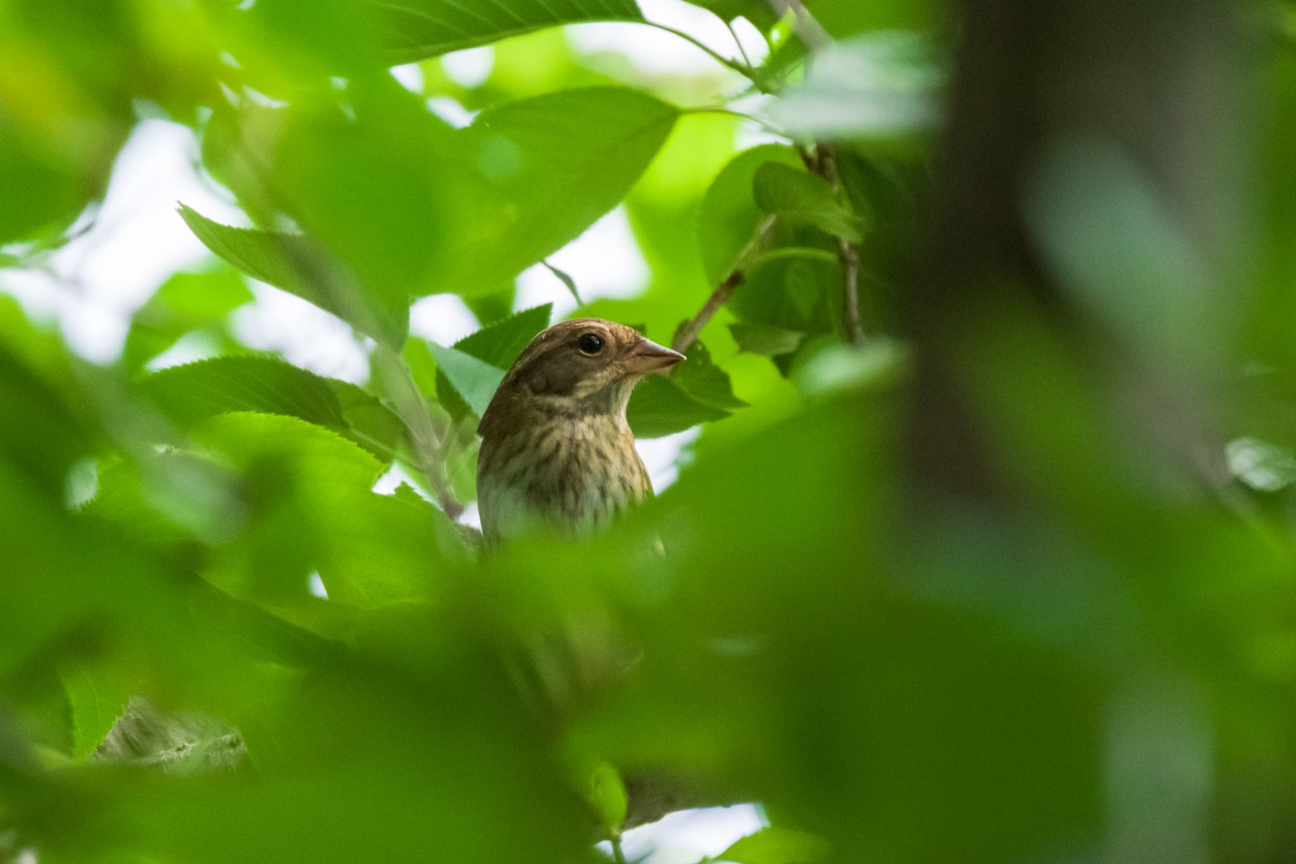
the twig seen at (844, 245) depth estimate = 28.7 centimetres
